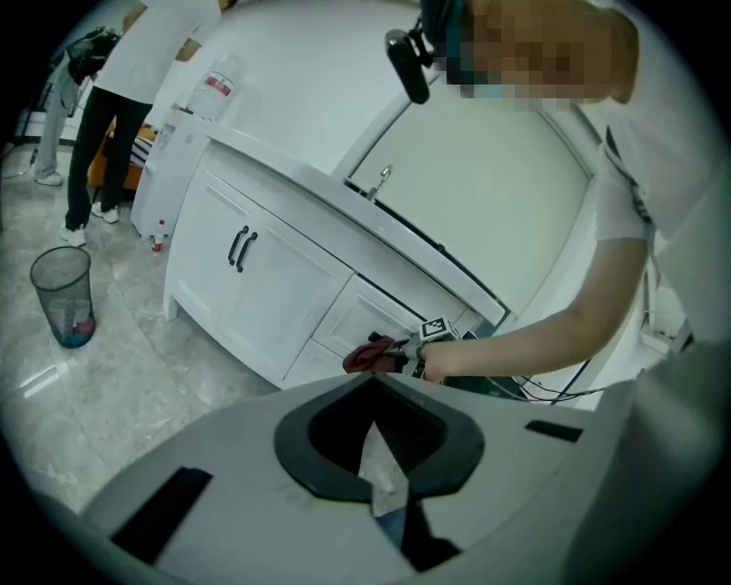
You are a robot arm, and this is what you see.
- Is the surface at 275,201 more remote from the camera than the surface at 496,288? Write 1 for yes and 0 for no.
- 0
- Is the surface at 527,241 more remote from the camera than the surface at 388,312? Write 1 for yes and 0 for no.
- 1
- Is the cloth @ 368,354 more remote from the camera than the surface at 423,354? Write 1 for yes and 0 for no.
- 1
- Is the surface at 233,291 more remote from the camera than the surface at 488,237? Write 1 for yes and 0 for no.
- 0
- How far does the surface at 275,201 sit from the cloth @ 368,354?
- Close to 0.453 meters.
